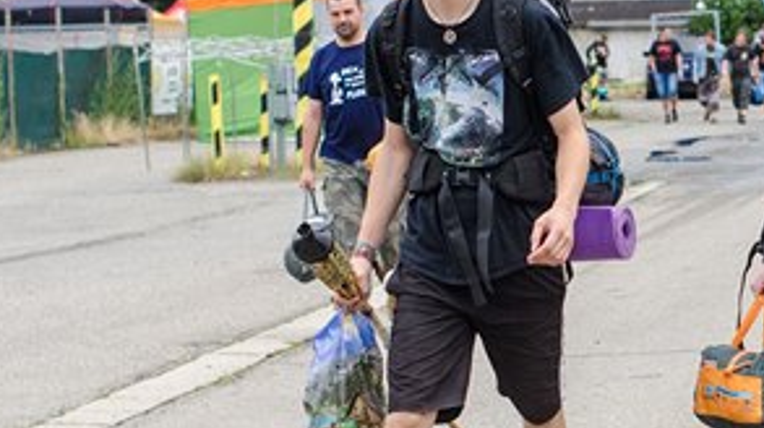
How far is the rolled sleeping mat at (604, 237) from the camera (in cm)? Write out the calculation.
Endpoints: (573, 235), (637, 235)
Physical size ≈ 16.0 cm
Size in the image = 637 − 573 = 64 px
Focal length ≈ 2500 px
Depth = focal length × physical size ÷ size in the image = 2500 × 16.0 ÷ 64 = 625.0 cm
